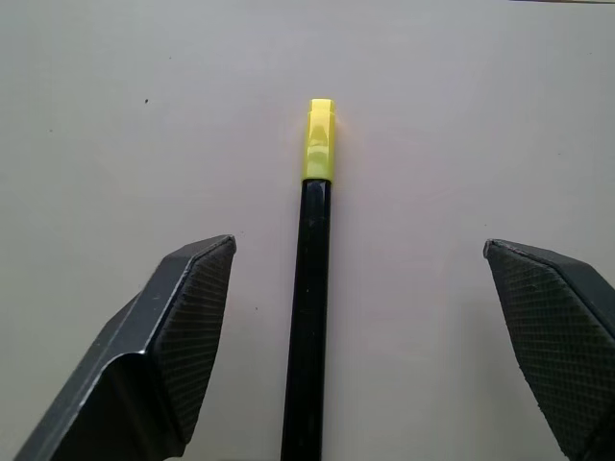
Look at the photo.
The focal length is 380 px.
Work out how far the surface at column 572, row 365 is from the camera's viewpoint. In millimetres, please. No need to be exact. 66
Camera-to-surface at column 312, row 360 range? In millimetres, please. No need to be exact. 99
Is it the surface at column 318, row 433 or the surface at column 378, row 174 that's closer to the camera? surface at column 318, row 433
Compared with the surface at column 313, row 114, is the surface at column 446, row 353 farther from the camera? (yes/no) no
